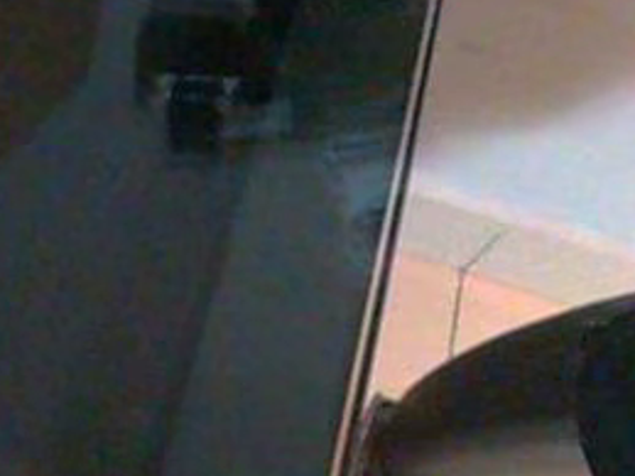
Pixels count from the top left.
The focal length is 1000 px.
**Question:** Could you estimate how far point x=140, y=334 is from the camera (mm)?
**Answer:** Its depth is about 217 mm.

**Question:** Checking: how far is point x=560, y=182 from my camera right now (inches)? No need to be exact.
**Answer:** Roughly 35 in.

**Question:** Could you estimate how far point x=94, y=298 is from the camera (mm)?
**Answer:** Roughly 216 mm from the viewpoint.

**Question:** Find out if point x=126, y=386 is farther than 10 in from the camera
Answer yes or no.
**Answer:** No

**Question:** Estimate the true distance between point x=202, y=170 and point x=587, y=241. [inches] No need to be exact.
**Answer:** About 30 in.

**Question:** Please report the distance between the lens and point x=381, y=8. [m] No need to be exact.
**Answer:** 0.27 m, roughly.

